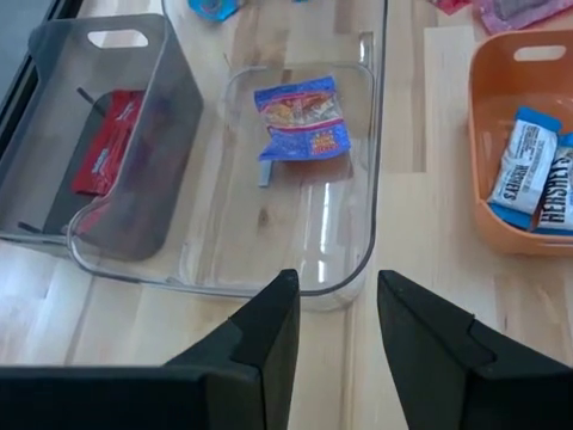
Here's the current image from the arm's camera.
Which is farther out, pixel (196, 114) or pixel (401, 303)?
pixel (196, 114)
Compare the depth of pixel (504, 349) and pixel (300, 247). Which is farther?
pixel (300, 247)
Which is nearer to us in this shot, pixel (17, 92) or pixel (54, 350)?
pixel (54, 350)
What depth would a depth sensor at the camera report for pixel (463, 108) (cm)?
31.6cm
